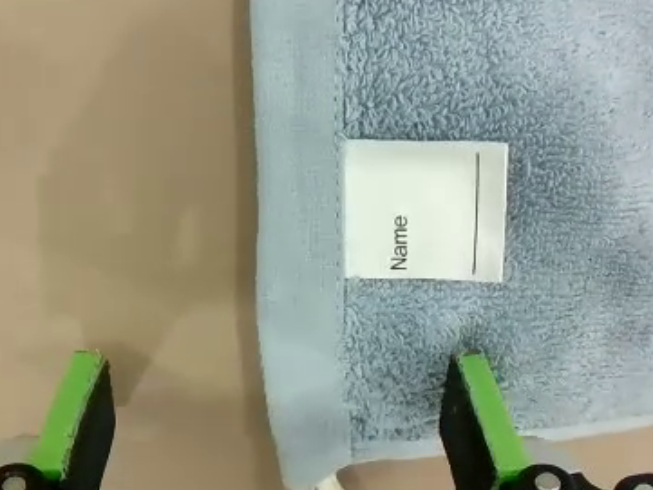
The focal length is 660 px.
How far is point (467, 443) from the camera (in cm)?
11.5
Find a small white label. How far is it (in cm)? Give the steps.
Pixel: (424, 201)
Opposite edges: (422, 277), (426, 142)
Span in the image = √((426 − 422)² + (277 − 142)²) = 135 px
Physical span ≈ 3.0 cm
Distance from the camera = focal length × physical span / span in the image = 660 × 3.0 / 135 = 14.7 cm
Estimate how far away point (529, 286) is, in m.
0.14
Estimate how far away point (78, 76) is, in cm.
13.0
